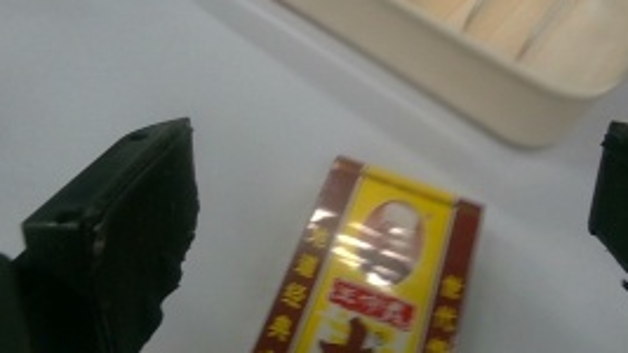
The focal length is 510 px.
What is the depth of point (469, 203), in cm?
18.9
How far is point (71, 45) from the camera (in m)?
0.247
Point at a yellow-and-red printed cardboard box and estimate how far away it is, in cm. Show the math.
Location: (358, 332)
Opposite edges: (283, 280), (454, 340)
Size in pixels = √((454 - 283)² + (340 - 280)²) = 181 px
Actual size ≈ 5.7 cm
Distance from the camera = focal length · actual size / size in pixels = 510 · 5.7 / 181 = 16.1 cm
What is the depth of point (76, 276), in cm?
6.3
